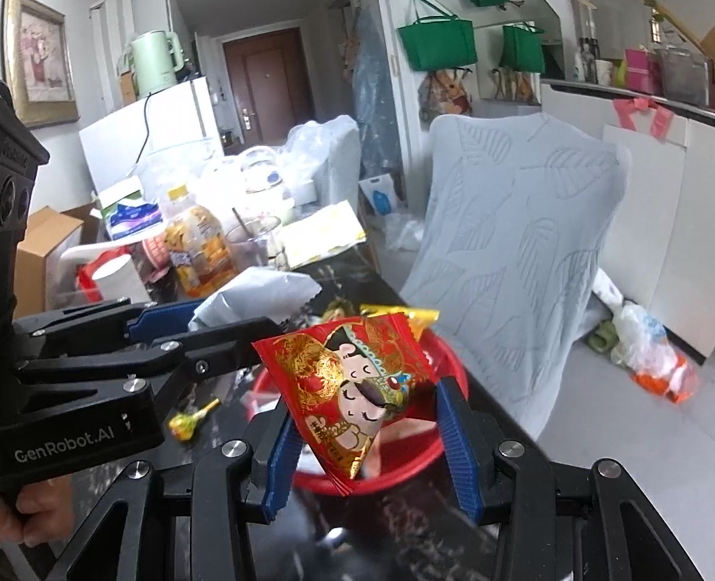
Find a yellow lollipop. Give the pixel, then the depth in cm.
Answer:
[192, 417], 31.3 cm

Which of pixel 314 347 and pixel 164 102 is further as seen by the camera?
pixel 164 102

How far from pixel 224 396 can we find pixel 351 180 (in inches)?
21.84

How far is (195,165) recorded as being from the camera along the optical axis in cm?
72.0

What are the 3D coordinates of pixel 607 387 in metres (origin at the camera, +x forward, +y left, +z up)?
(0.986, -0.940, -0.364)

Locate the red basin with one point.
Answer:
(436, 446)

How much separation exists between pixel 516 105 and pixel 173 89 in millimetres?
1918

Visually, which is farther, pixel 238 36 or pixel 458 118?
pixel 238 36

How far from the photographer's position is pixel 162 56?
2.707 feet

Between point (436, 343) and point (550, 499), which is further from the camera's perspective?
point (436, 343)

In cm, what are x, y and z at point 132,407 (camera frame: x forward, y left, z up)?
(6.7, 5.6, -2.9)

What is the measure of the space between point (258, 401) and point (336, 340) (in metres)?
0.17

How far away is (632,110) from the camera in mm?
848

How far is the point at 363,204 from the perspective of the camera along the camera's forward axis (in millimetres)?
2274

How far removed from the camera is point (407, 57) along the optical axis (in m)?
1.64

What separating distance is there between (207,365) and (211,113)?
117.6 cm

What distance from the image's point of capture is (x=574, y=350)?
1175 mm

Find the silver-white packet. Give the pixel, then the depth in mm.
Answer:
(259, 293), 143 mm

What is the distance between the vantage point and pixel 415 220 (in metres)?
2.00

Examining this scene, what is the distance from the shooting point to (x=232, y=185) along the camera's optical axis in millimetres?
615
